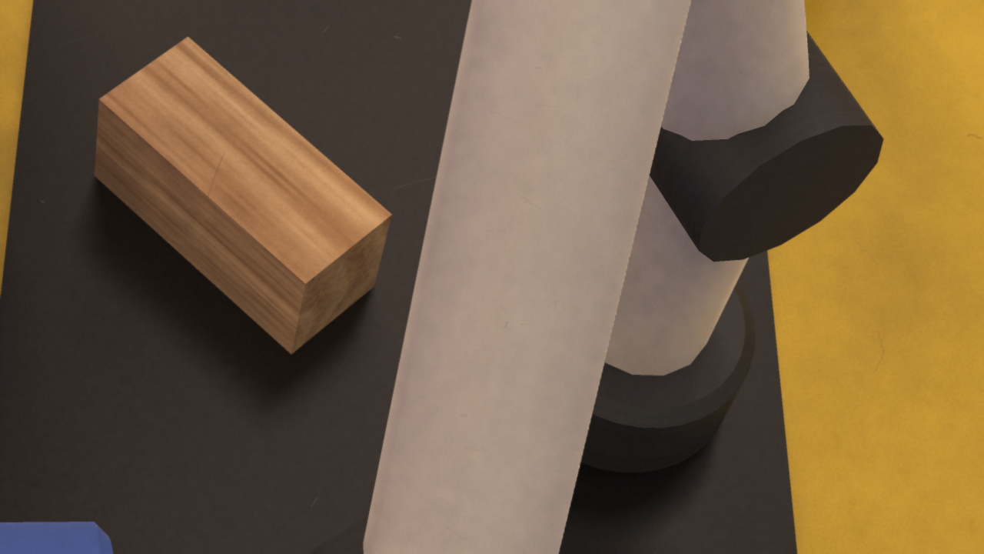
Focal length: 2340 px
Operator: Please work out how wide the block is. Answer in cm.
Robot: Around 5.1 cm.
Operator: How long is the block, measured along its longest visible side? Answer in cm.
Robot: Around 9.4 cm.
